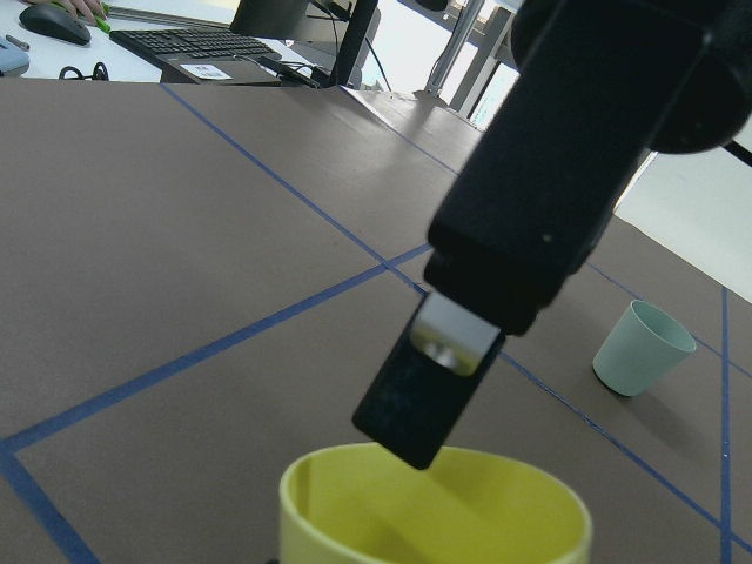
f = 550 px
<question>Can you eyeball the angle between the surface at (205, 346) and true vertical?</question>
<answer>about 90 degrees</answer>
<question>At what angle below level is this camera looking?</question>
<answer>about 31 degrees</answer>
